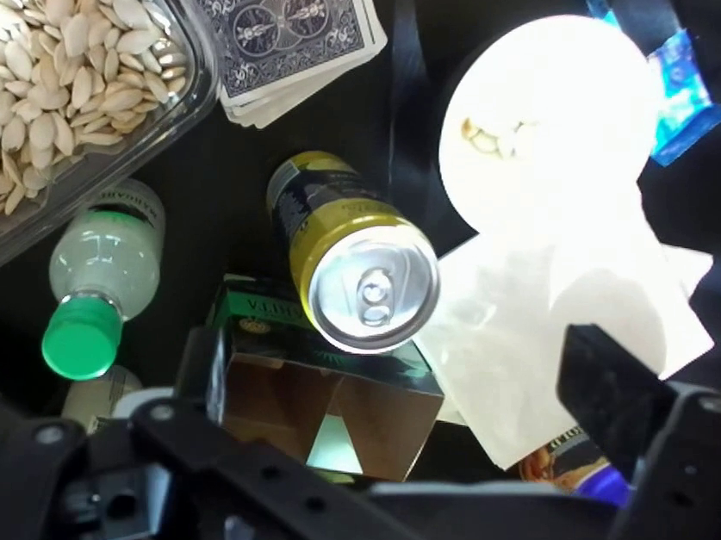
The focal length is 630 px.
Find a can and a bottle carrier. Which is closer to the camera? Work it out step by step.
Can: pixel (355, 246), depth ≈ 24.3 cm
Bottle carrier: pixel (272, 399), depth ≈ 31.5 cm
Compare the depths: 24.3 < 31.5
Closer to the camera: can
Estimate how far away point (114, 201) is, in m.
0.31
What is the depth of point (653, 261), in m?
0.42
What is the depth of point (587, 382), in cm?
14.6
